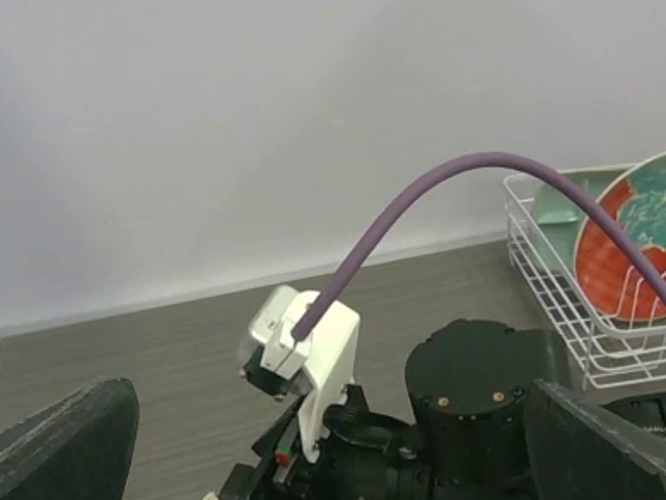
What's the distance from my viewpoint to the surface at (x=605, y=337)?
Approximately 0.773 meters.
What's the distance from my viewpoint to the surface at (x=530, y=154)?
Approximately 0.913 meters.
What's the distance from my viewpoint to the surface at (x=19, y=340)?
Approximately 0.816 meters.
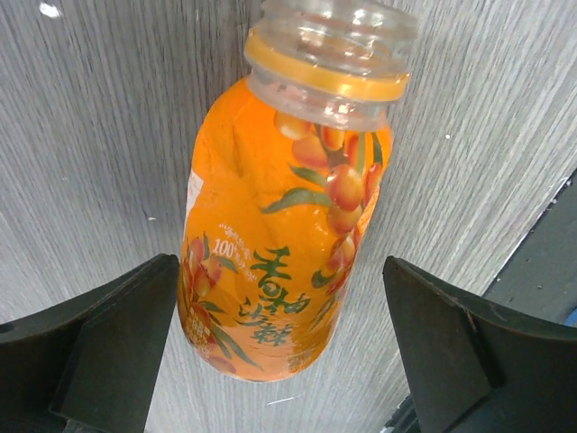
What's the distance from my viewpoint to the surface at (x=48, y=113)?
Approximately 0.121 meters.
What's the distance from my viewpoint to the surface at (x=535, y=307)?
Approximately 0.201 meters.
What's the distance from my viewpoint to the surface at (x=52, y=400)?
Approximately 0.068 meters.
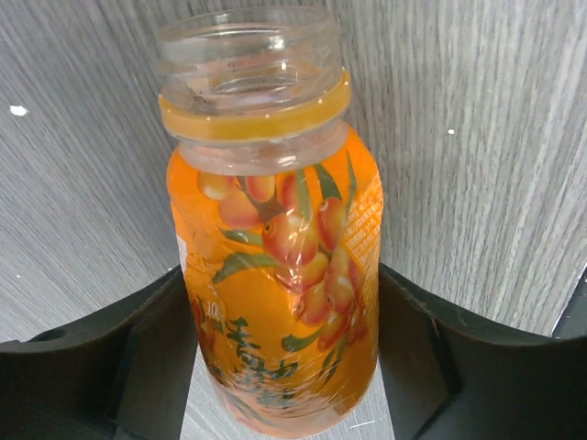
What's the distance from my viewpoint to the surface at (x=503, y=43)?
Approximately 0.091 meters.
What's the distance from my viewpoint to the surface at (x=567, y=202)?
Approximately 0.122 meters.
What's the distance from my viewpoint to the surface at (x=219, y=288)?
Approximately 0.087 meters.
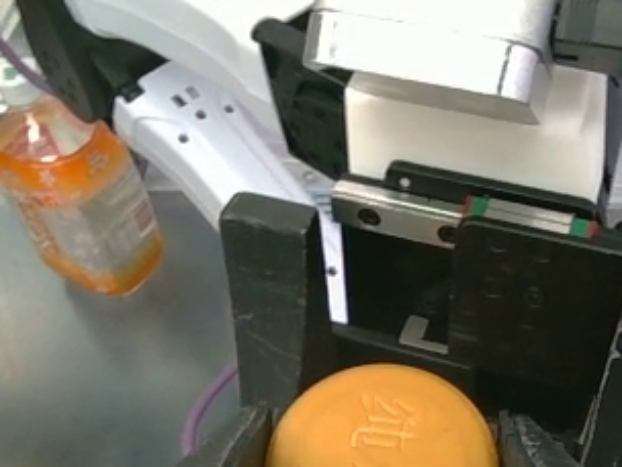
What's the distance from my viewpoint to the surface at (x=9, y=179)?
Approximately 0.602 meters.
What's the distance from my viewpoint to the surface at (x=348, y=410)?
Approximately 0.129 meters.
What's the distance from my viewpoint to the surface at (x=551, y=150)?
Approximately 0.168 meters.
